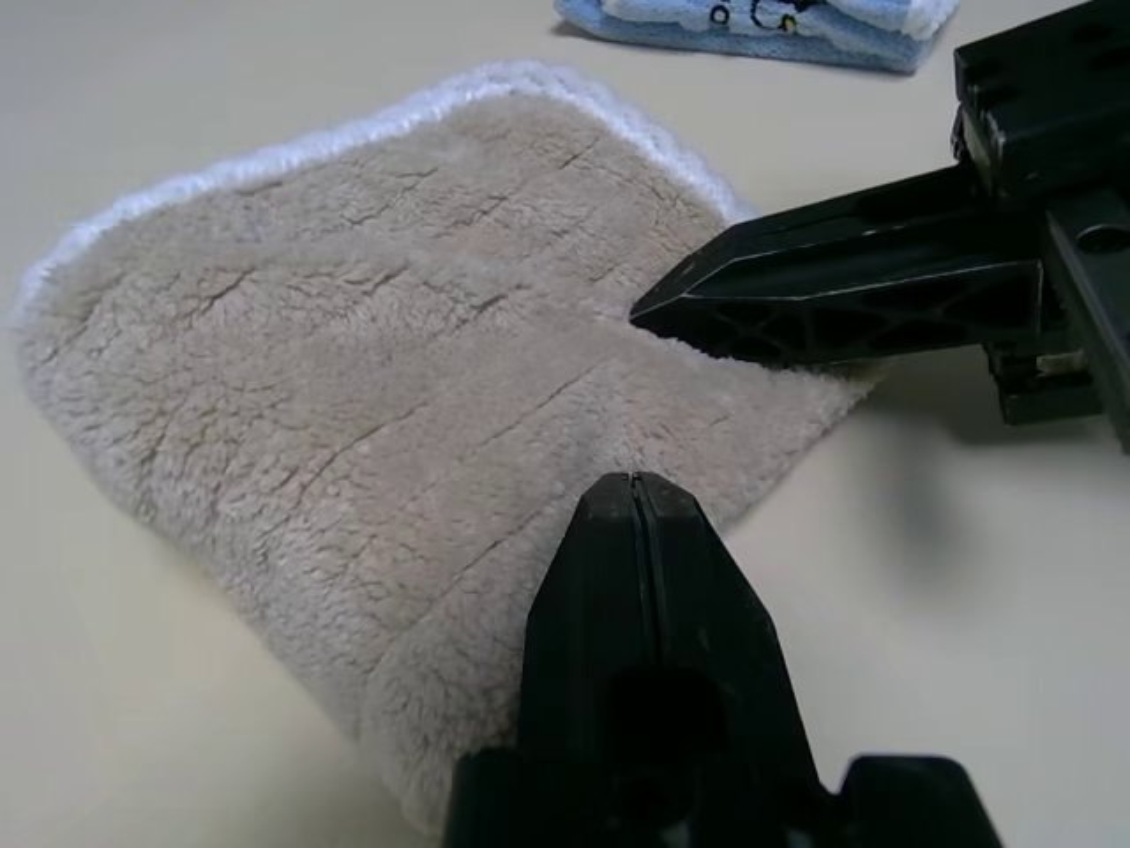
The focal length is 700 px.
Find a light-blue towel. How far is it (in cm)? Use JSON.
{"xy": [860, 34], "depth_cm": 26.2}
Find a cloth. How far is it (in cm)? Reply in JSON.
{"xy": [346, 357], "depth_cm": 18.0}
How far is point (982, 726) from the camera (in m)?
0.114
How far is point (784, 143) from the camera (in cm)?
24.3
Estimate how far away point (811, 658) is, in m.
0.124
